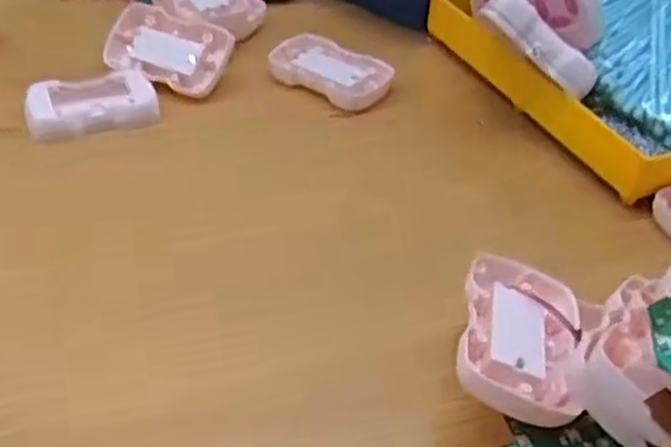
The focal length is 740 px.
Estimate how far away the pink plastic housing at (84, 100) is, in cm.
50.4
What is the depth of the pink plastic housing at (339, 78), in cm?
54.3
